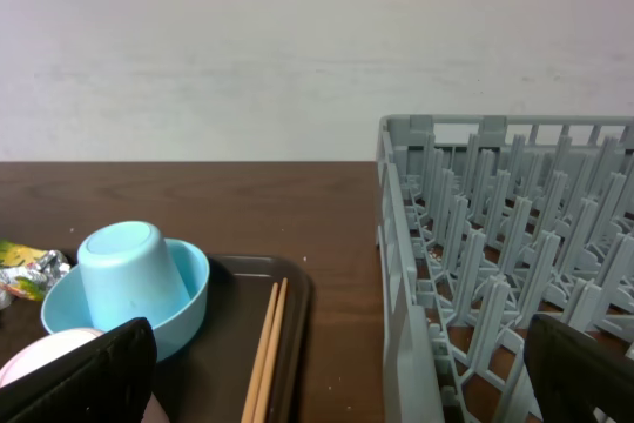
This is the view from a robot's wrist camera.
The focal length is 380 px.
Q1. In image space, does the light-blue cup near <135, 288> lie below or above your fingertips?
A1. above

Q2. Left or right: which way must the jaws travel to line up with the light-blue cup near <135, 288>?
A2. left

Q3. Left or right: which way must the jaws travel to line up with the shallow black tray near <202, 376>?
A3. left

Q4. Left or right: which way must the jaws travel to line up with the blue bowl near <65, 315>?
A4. left

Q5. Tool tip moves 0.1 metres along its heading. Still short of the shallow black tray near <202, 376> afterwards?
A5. yes

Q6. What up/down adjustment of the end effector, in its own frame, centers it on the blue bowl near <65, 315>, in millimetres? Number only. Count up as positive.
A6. -117

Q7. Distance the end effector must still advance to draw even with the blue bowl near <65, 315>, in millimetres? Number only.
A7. 150

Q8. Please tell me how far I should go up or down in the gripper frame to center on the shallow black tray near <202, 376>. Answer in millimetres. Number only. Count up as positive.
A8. -155

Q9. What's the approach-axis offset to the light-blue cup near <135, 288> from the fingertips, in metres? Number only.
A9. 0.147

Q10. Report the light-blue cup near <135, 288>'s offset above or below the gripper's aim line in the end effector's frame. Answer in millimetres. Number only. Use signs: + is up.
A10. -90

